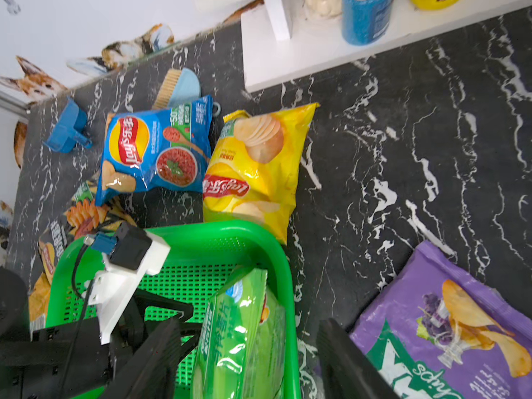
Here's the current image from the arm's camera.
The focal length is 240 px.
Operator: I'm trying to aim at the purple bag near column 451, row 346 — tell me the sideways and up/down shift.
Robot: 20.7 cm right, 15.3 cm down
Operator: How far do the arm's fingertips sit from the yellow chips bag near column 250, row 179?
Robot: About 22.6 cm
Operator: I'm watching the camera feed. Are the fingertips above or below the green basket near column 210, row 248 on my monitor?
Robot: Below
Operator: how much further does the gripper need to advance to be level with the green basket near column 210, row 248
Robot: About 21.5 cm
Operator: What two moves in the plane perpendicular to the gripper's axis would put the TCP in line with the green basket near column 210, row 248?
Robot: 5.8 cm left, 13.3 cm down
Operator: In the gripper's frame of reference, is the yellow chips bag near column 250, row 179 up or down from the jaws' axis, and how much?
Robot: 3.6 cm down
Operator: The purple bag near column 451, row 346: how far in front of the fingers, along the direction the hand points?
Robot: About 9.5 cm
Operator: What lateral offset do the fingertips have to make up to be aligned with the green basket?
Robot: 5.8 cm left
